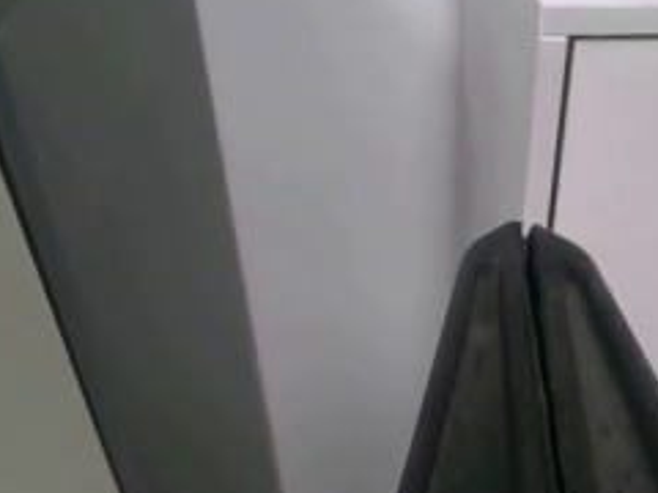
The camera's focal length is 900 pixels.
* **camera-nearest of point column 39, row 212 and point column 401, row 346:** Point column 39, row 212.
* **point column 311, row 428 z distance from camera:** 63.0 centimetres.
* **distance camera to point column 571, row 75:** 19.8 centimetres.
